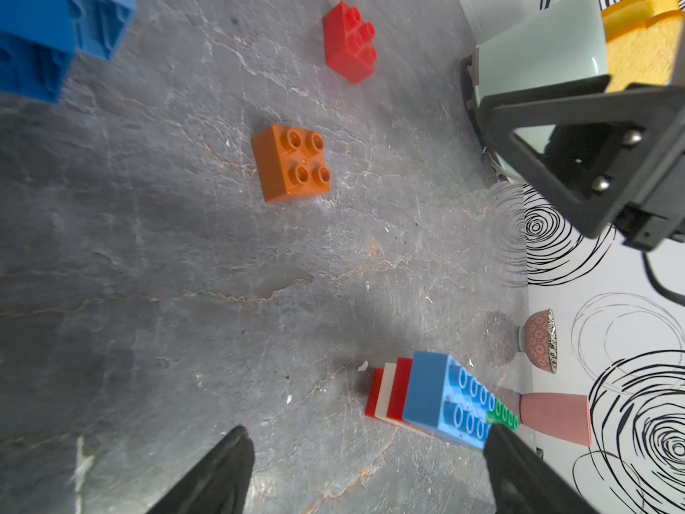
Please state the horizontal and vertical adjustment that aligns the gripper's axis with the orange brick located at x=296, y=177.
Left: 0.035 m, up: 0.060 m.
From the tips of the fingers, how far forward along the approach axis is the orange brick located at x=296, y=177?
0.086 m.
Where's the blue brick located at x=451, y=402 relative to the claw, left or right?
Right.
Is the green brick located at x=501, y=410 to the gripper's left or to its right?
Right.
Approach-axis distance from fingertips to the green brick located at x=501, y=410, please.
0.068 m.
would 0.071 m of forward travel leave the gripper short of the blue brick located at x=451, y=402
No.
